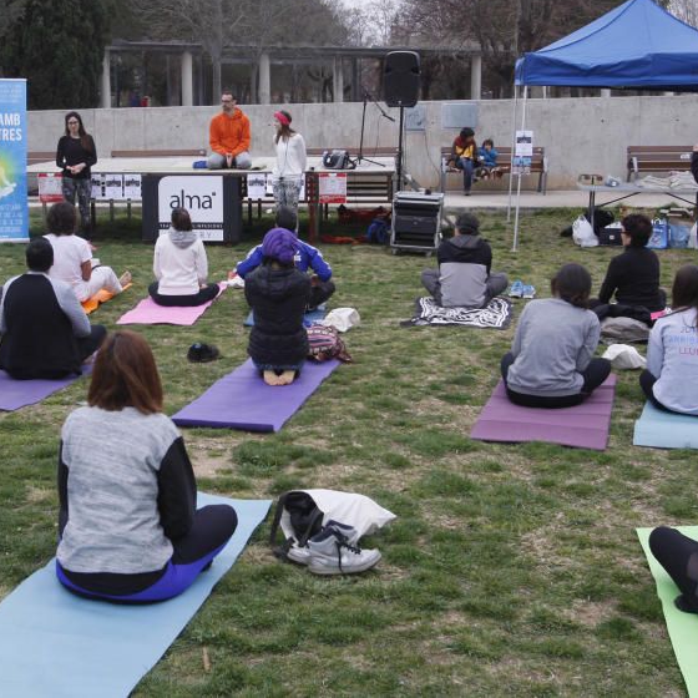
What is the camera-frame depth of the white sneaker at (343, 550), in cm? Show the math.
Opposite edges: (308, 552), (381, 552)
Physical size parallel to the image plane ≈ 30.9 cm
Size in the image = 381 - 308 = 73 px
Focal length ≈ 1040 px
Distance from the camera = focal length × physical size / size in the image = 1040 × 30.9 / 73 = 440.2 cm
